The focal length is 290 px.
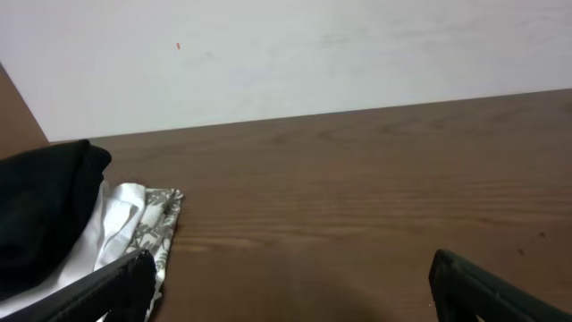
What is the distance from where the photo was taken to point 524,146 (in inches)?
17.08

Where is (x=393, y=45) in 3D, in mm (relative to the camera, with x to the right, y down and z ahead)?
(195, -216, 535)

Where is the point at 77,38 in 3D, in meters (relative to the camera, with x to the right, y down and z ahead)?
(-0.389, -0.226, 0.529)

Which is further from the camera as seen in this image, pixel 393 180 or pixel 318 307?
pixel 393 180

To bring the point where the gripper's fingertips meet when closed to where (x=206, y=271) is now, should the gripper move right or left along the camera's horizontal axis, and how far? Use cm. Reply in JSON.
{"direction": "left", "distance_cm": 8.3}

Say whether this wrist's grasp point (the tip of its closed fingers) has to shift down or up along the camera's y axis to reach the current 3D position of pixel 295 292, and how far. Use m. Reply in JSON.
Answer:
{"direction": "down", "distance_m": 0.088}

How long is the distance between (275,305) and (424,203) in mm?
215

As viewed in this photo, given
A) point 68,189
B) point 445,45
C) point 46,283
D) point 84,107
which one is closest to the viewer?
point 46,283

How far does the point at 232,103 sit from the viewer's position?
0.595 metres

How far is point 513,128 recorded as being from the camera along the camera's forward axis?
48.1 cm

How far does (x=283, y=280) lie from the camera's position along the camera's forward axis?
0.282 m

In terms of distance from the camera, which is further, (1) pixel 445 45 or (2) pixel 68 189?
(1) pixel 445 45

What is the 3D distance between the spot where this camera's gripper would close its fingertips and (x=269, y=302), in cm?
19.4

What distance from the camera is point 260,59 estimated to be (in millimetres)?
548

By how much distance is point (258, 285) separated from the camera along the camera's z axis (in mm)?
280

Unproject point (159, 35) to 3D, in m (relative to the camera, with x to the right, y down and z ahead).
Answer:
(-0.235, -0.230, 0.525)

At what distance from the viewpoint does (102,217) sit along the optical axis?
29.6 centimetres

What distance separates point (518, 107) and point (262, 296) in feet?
1.905

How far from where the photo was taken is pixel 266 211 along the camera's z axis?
1.215 ft

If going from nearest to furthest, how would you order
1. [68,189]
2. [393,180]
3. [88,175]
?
[68,189], [88,175], [393,180]

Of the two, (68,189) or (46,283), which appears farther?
(68,189)

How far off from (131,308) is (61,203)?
224 millimetres

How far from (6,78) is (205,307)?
62.6 cm

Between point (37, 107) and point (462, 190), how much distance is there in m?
0.794

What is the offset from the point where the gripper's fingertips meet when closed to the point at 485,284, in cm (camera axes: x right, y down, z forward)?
(4.7, -0.5, -2.8)

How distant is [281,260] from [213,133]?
358mm

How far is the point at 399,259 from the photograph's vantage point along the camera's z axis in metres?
0.287
